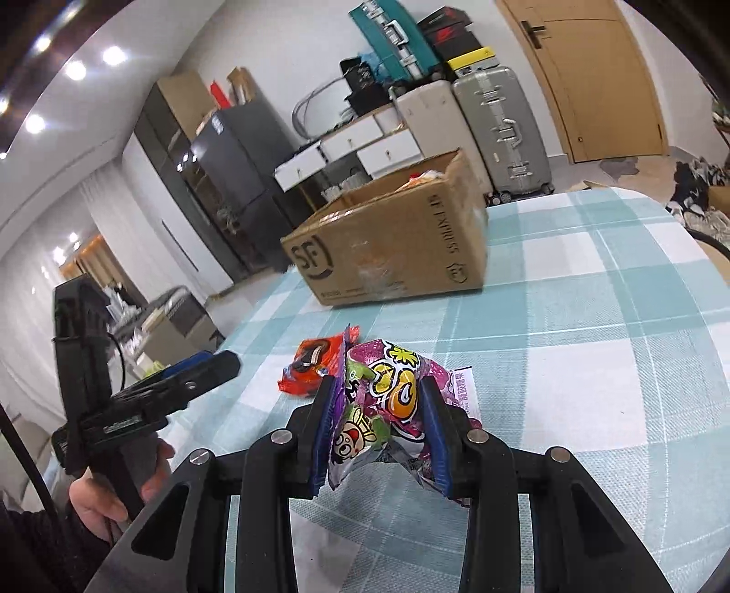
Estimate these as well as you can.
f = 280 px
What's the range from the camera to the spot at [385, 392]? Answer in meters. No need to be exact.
0.10 m
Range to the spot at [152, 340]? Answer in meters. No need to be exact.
1.14 m
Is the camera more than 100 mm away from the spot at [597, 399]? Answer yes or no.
yes
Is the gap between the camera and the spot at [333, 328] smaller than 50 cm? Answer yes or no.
yes
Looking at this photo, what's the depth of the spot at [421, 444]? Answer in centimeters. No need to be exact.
10 cm
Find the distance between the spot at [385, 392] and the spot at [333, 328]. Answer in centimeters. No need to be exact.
26 cm
